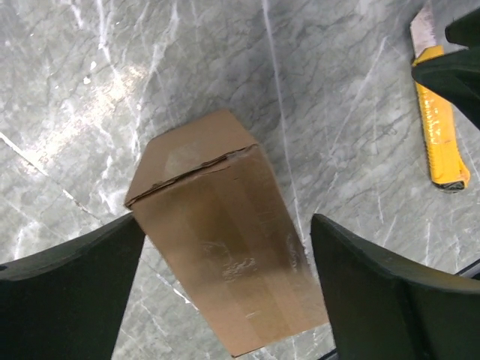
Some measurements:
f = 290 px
**Looking at the image, are the gripper's fingertips to the left or to the right of the yellow utility knife located at 448,172?**
left

**Left or right: which way does the box located at 204,198 travel to reach the yellow utility knife located at 448,172 in this shot?**
right

**The yellow utility knife located at 448,172 is fixed. To meet it, should the box located at 204,198 go farther from the camera or closer to the camera? Reply with one of those two words.**
farther

